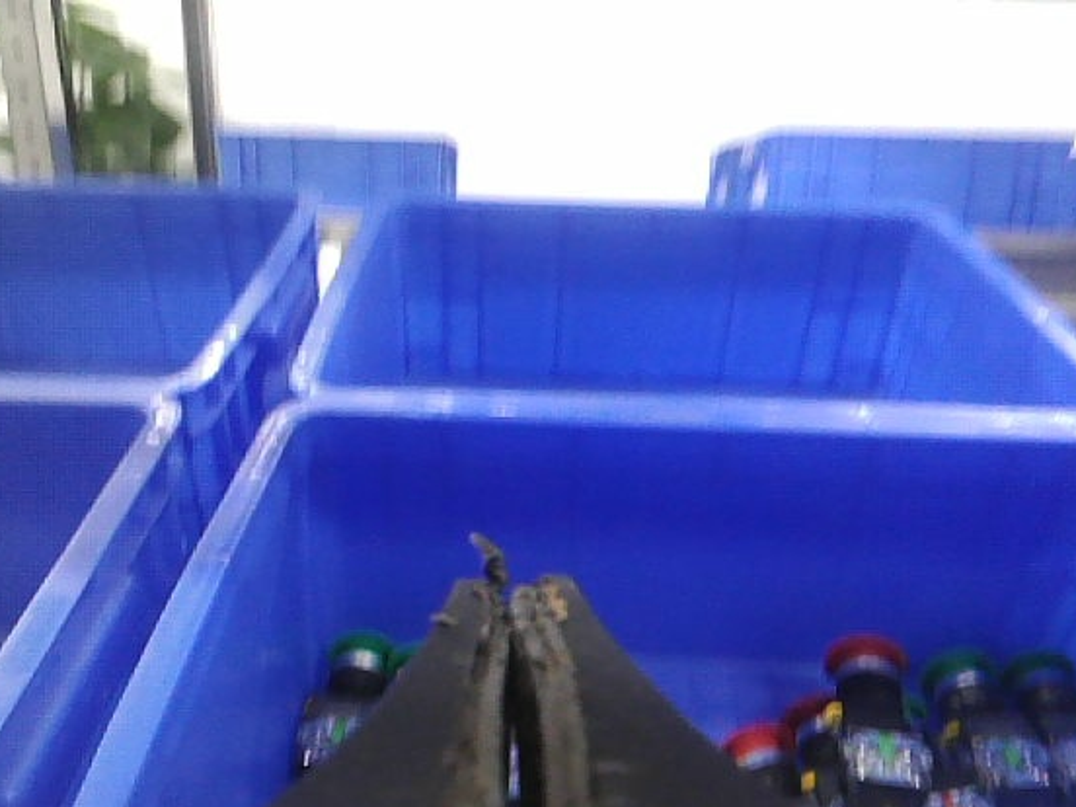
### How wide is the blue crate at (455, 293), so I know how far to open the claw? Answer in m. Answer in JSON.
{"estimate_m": 0.148}

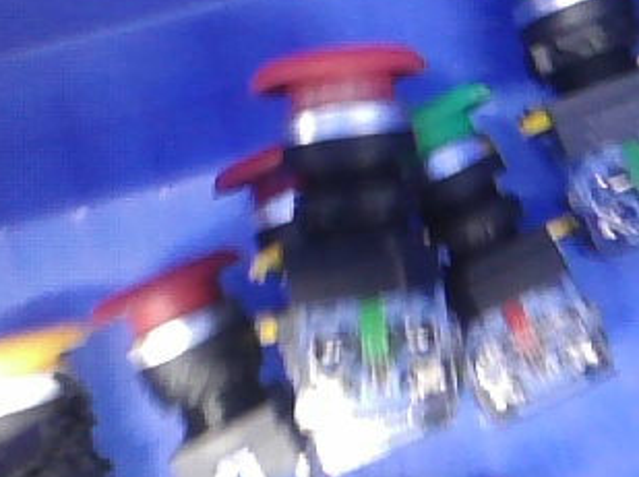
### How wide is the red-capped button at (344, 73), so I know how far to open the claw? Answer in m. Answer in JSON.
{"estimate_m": 0.012}

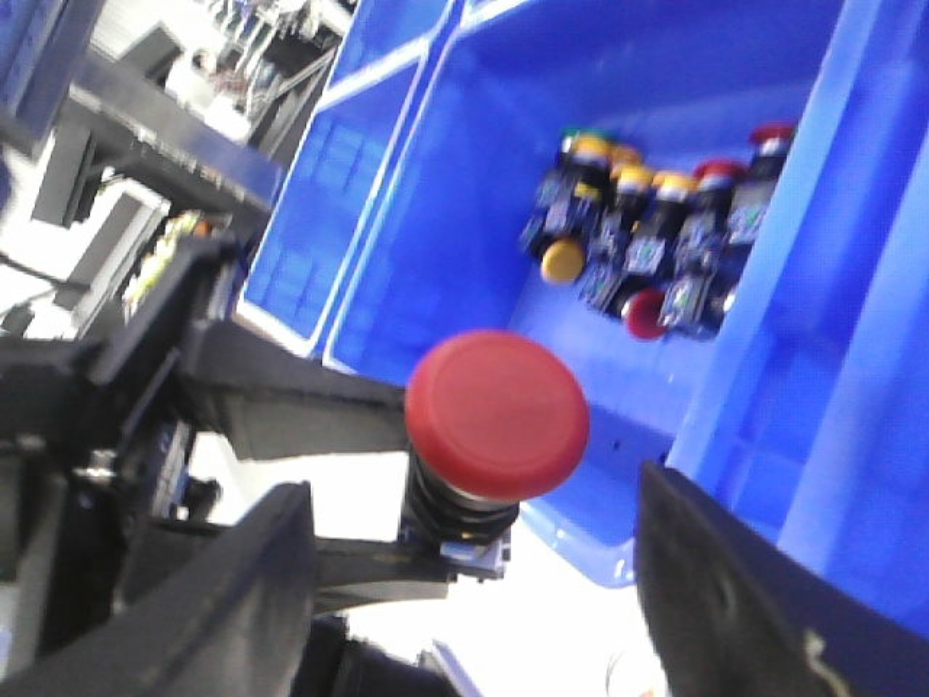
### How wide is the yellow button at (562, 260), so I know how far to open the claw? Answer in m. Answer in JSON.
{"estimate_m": 0.036}

